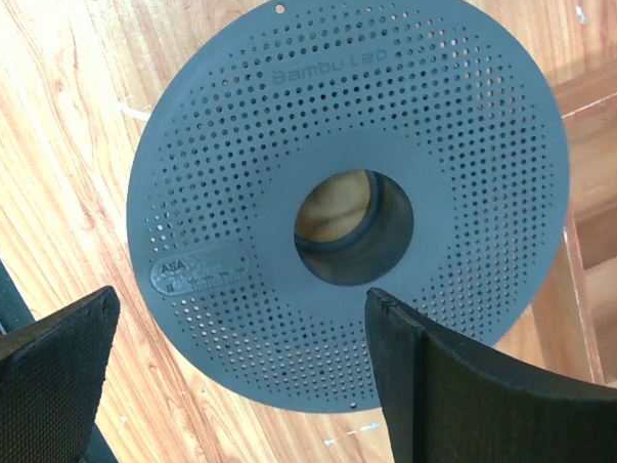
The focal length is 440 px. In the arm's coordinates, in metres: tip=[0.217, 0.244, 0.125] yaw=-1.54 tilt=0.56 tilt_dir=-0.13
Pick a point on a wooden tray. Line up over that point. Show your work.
Wooden tray: pixel (615, 304)
Where the gripper would land: (235, 250)
Error right in the picture ≈ 0.261 m
Error up in the picture ≈ -0.070 m
Picture right, in the arm's axes = (cos(yaw), sin(yaw)) = (cos(-1.54), sin(-1.54)) = (0.031, -1.000)
Picture up, in the arm's axes = (-sin(yaw), cos(yaw)) = (1.000, 0.031)
Move = error right × picture right + error up × picture up = 0.261 × (0.031, -1.000) + (-0.070) × (1.000, 0.031) = (-0.062, -0.263) m
Target = tip + move = (0.217, 0.244) + (-0.062, -0.263) = (0.155, -0.019) m
Distance to move = √((-0.062)² + (-0.263)²) = 0.270 m
Lined up before moving (within 0.02 m)? 0.270 ≥ 0.02, so no
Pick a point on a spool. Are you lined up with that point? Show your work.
Spool: pixel (383, 88)
Where the gripper would land: (235, 250)
Error right in the picture ≈ 0.059 m
Error up in the picture ≈ 0.068 m
Picture right, in the arm's axes = (cos(yaw), sin(yaw)) = (cos(-1.54), sin(-1.54)) = (0.031, -1.000)
Picture up, in the arm's axes = (-sin(yaw), cos(yaw)) = (1.000, 0.031)
Move = error right × picture right + error up × picture up = 0.059 × (0.031, -1.000) + 0.068 × (1.000, 0.031) = (0.070, -0.057) m
Target = tip + move = (0.217, 0.244) + (0.070, -0.057) = (0.287, 0.187) m
Distance to move = √(0.070² + (-0.057)²) = 0.090 m
Lined up (within 0.02 m)? 0.090 ≥ 0.02, so no
